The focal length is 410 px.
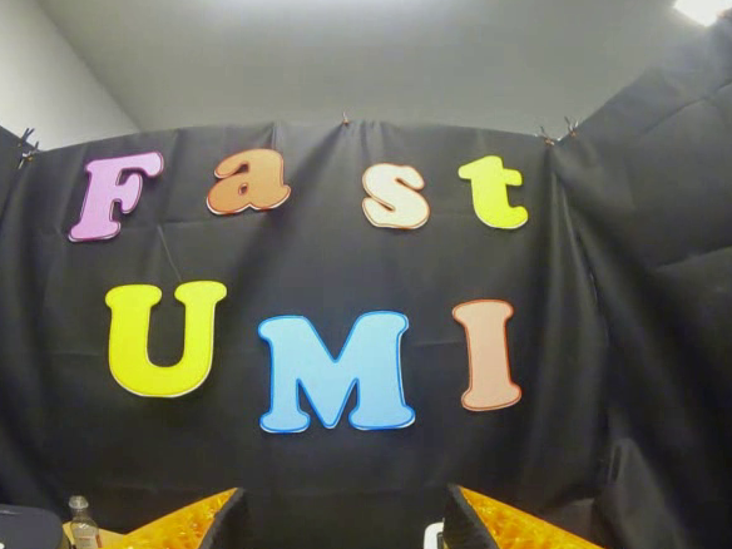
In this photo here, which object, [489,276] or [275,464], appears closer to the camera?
[275,464]

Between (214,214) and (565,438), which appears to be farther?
(214,214)

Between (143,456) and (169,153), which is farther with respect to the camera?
(169,153)

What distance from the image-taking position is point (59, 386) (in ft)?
2.600

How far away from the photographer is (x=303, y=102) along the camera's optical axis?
260.4cm

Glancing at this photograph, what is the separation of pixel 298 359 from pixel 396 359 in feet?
0.749

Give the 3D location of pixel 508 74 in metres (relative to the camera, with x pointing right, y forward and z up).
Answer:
(0.907, 2.154, 1.478)

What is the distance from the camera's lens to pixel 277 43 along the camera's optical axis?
2047mm

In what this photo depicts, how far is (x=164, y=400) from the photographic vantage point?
83.5cm

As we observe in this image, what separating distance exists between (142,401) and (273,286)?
18.47 inches

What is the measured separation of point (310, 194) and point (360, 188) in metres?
0.141

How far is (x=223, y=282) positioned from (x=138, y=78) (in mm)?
2390

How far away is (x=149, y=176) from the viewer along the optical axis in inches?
41.45

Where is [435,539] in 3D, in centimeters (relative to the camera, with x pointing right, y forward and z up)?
(12.1, 50.7, -47.8)

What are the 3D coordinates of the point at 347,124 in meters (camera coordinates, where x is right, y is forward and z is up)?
(-0.053, 1.230, 0.558)

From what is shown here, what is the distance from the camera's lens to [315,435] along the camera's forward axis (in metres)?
0.832

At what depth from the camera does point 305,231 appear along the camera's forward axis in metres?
1.036

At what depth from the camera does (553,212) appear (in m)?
1.154

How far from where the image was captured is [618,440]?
780mm

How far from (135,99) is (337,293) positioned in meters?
2.675

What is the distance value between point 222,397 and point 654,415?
1034 mm
